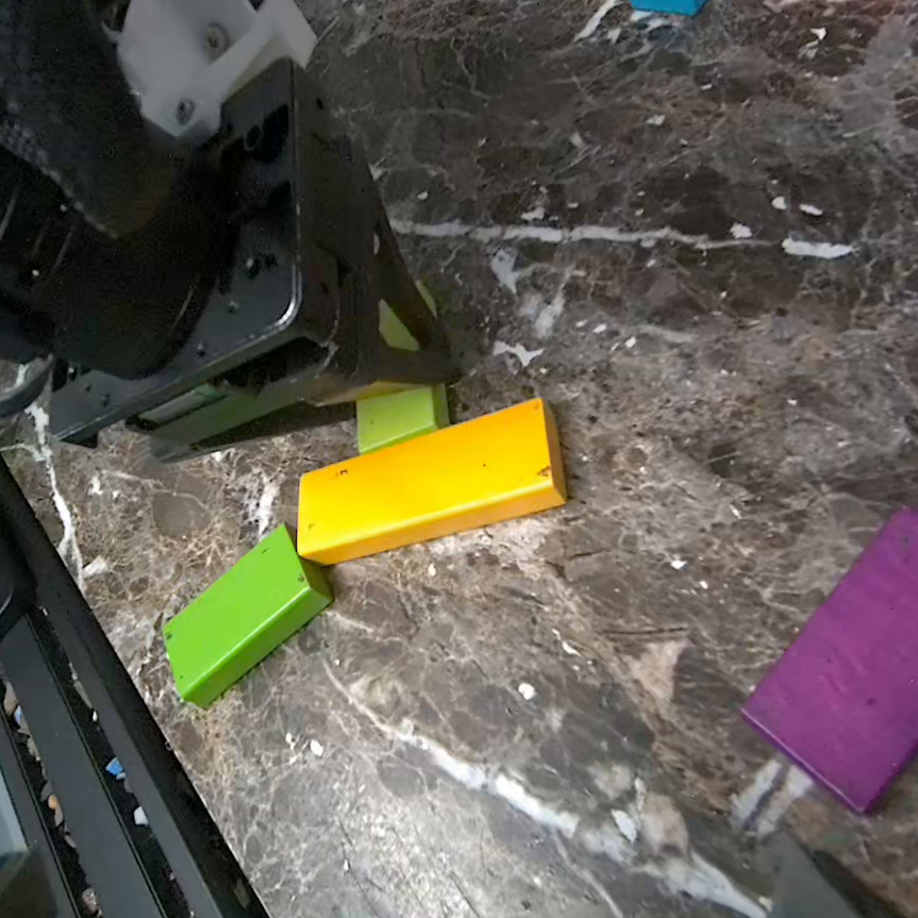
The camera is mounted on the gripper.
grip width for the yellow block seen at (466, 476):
3 cm
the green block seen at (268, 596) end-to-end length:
6 cm
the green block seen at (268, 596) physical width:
3 cm
